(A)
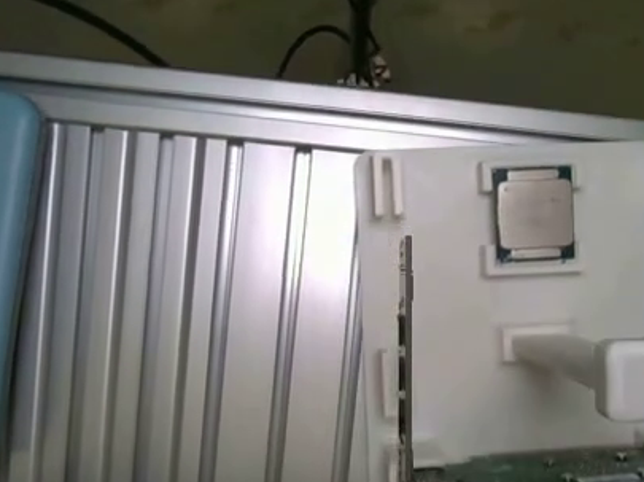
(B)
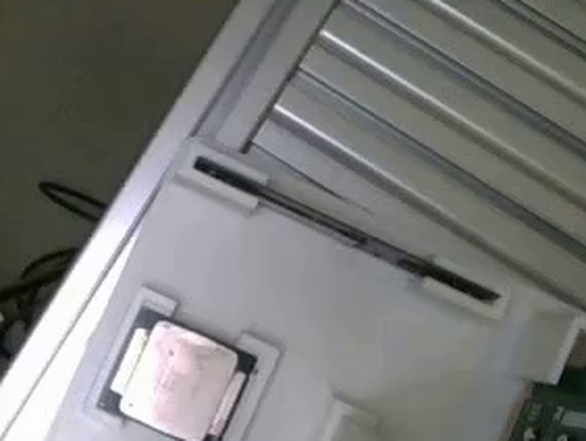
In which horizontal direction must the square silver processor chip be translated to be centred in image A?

left

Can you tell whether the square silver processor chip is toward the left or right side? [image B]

left

